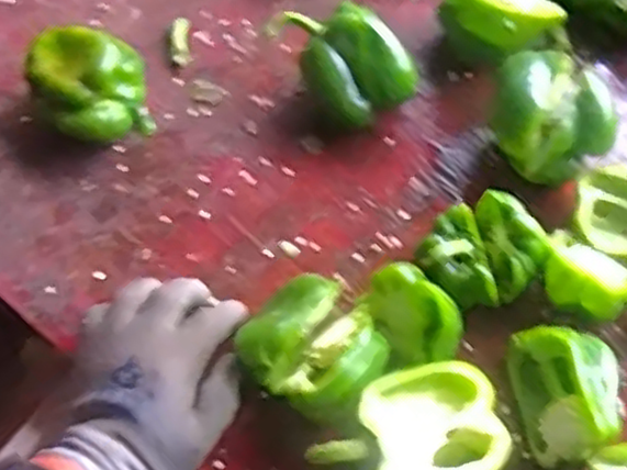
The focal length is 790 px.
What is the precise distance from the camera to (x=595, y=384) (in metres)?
0.446

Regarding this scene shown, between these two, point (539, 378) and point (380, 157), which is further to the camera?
point (380, 157)

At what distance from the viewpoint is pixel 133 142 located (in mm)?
617

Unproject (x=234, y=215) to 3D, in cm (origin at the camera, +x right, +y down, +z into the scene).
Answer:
(-5.7, -1.2, 58.2)

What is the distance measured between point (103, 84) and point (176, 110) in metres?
0.064

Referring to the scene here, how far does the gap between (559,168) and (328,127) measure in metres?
0.169

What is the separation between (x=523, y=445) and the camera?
0.487 meters

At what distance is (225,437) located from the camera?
487 millimetres

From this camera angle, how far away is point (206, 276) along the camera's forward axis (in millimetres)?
557

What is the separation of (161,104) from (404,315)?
27.2cm

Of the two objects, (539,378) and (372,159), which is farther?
(372,159)

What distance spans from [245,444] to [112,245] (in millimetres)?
179

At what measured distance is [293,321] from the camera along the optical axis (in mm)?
466

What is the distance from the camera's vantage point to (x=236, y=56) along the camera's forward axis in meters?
0.647

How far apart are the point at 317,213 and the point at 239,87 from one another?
0.138 metres

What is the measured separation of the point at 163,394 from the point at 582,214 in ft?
0.993

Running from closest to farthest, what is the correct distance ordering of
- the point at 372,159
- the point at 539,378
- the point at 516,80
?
the point at 539,378
the point at 516,80
the point at 372,159

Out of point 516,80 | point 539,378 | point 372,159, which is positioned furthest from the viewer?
point 372,159

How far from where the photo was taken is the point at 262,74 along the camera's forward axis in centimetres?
65.3

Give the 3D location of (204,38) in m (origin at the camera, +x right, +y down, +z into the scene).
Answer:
(-0.088, -0.155, 0.666)

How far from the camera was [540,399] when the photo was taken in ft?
1.578

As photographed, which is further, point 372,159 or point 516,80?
point 372,159

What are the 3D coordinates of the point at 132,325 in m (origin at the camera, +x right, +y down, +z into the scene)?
(-0.113, 0.057, 0.489)
